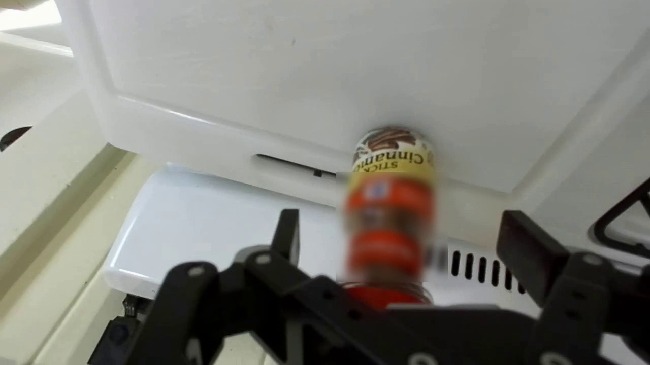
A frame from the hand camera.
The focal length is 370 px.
farther of the spot at pixel (x=412, y=83) and the spot at pixel (x=534, y=265)	the spot at pixel (x=412, y=83)
the spot at pixel (x=494, y=334)-the spot at pixel (x=259, y=73) closer to camera	the spot at pixel (x=494, y=334)
point-to-point distance the spot at pixel (x=494, y=334)–the spot at pixel (x=530, y=196)	15.6 centimetres
measured depth of the spot at pixel (x=530, y=196)	21.8 centimetres
the spot at pixel (x=451, y=96) camera depth	18.0 centimetres
distance from camera to the spot at pixel (x=119, y=55)	20.3 centimetres
distance from the spot at pixel (x=451, y=96) to the spot at pixel (x=119, y=55)	17.7 centimetres
